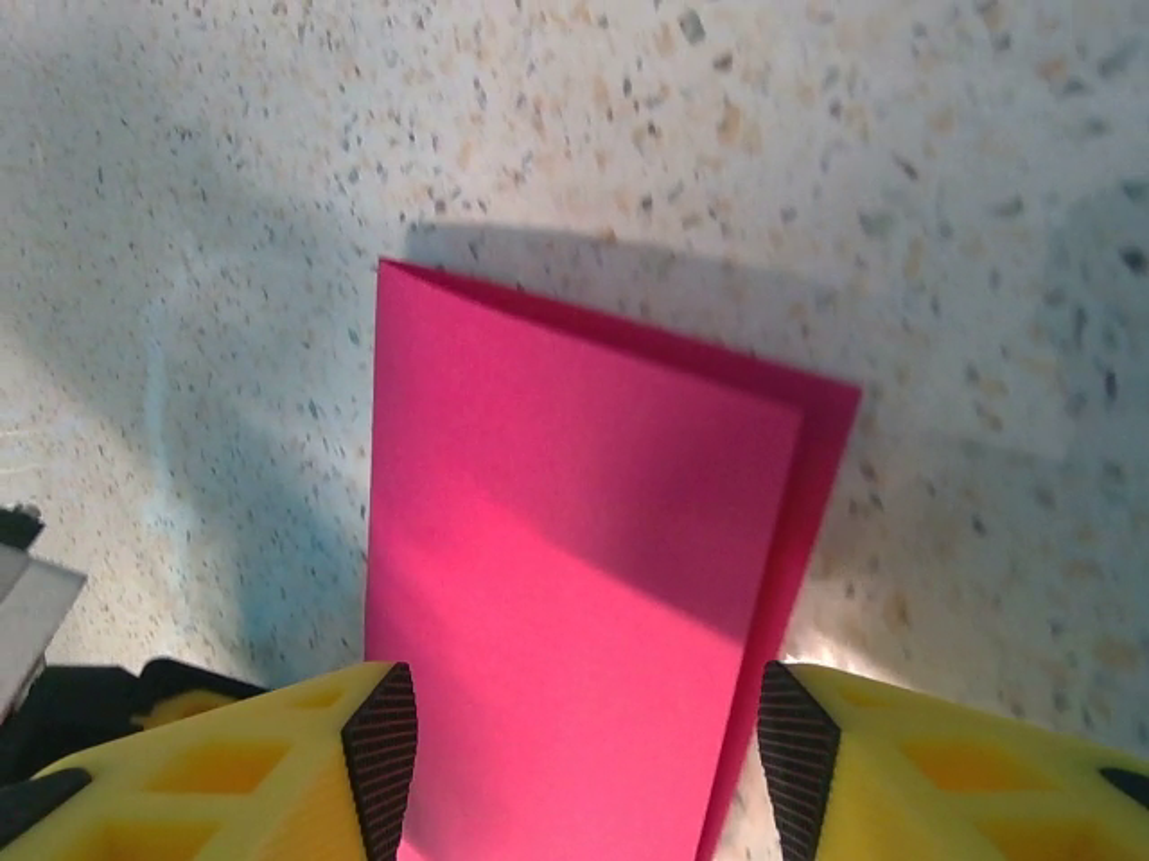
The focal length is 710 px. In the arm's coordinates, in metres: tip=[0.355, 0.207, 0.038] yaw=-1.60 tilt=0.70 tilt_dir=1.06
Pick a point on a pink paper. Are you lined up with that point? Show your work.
Pink paper: at (580, 488)
Going straight down, the gripper lands at: (670, 639)
Offset right in the image ≈ -0.017 m
Offset up in the image ≈ 0.023 m
Image right, in the arm's axes = (cos(yaw), sin(yaw)) = (cos(-1.60), sin(-1.60)) = (-0.029, -1.000)
Image up, in the arm's axes = (-sin(yaw), cos(yaw)) = (1.000, -0.029)
Move = offset right × image right + offset up × image up = -0.017 × (-0.029, -1.000) + 0.023 × (1.000, -0.029) = (0.023, 0.016) m
New position = tip + move = (0.355, 0.207) + (0.023, 0.016) = (0.378, 0.223) m
Length of the move = √(0.023² + 0.016²) = 0.028 m
Lined up (within 0.02 m)? 0.028 ≥ 0.02, so no
